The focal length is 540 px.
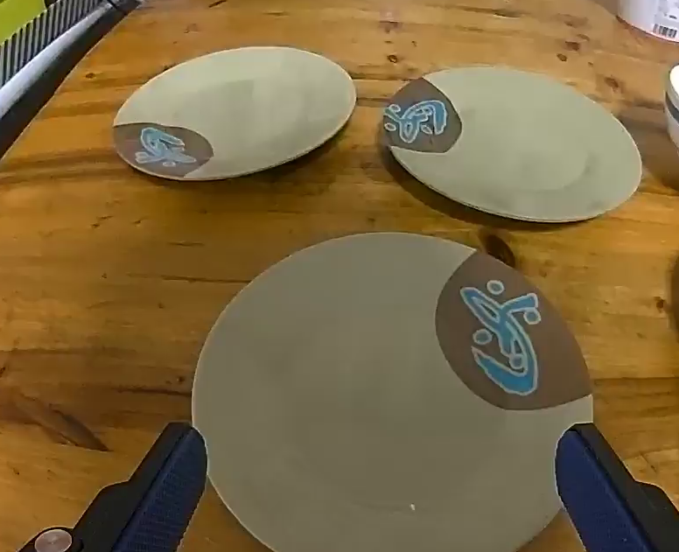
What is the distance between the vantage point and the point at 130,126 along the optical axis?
0.306m

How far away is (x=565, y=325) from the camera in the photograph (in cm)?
20.5

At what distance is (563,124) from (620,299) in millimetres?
129

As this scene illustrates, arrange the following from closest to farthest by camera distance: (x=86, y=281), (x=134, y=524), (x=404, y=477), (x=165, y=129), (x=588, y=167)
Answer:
(x=134, y=524), (x=404, y=477), (x=86, y=281), (x=588, y=167), (x=165, y=129)

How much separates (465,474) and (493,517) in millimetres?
20

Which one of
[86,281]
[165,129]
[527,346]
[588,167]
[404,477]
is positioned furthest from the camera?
[165,129]

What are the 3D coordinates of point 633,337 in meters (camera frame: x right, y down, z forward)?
(0.133, 0.027, 0.216)

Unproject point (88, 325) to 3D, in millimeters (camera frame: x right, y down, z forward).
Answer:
(-118, 23, 233)

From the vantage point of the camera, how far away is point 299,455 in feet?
0.608

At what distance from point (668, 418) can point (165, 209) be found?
0.267m

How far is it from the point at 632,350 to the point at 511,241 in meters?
0.080

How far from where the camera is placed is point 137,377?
0.215m

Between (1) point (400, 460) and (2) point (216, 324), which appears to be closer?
(1) point (400, 460)

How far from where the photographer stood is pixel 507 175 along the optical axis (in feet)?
0.912

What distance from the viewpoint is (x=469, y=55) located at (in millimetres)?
388

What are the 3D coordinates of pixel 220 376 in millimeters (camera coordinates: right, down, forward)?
(-46, 38, 200)

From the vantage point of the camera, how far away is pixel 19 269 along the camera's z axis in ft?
0.846

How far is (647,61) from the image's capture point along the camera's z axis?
0.400m

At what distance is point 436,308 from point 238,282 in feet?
0.298

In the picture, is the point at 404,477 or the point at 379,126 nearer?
the point at 404,477

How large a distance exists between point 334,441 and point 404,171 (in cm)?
16.1

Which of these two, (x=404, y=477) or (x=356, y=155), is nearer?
(x=404, y=477)

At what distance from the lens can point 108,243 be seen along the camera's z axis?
10.49 inches
